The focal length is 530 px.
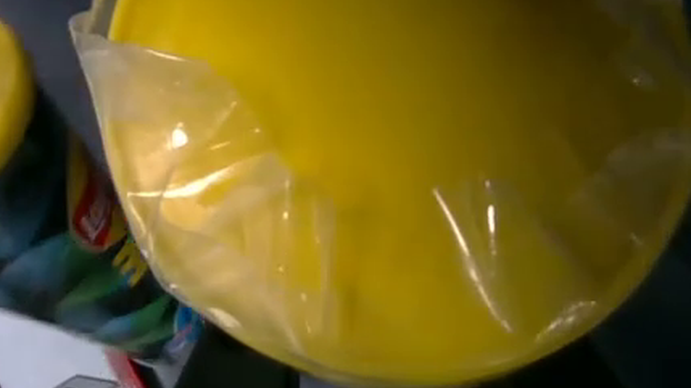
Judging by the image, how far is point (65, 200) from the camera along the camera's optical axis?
14.7 centimetres

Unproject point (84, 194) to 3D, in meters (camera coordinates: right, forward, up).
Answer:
(-0.077, 0.156, 0.000)

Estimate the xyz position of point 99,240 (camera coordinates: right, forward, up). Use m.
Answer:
(-0.079, 0.167, -0.015)

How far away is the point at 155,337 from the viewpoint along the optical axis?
24.0 cm

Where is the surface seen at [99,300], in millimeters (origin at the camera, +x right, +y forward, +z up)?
(-87, 185, -38)

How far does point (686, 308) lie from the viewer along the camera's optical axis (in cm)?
30.4

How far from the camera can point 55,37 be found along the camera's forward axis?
414 mm

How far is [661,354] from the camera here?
0.295 metres

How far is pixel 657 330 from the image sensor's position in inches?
11.82

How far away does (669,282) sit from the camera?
0.311m

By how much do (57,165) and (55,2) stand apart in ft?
1.192

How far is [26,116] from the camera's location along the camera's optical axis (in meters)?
0.123

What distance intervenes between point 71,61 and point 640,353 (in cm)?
43.1

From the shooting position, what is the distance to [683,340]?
0.297 m
